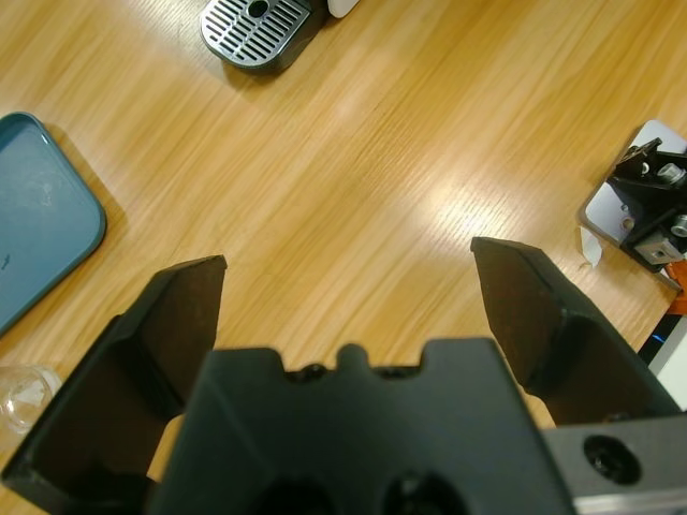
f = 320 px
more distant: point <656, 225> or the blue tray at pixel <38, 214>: the blue tray at pixel <38, 214>
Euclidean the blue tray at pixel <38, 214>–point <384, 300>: 33.7 cm
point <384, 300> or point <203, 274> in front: point <203, 274>
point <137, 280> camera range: 29.0 cm
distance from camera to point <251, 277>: 28.5 cm
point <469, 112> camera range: 28.4 cm
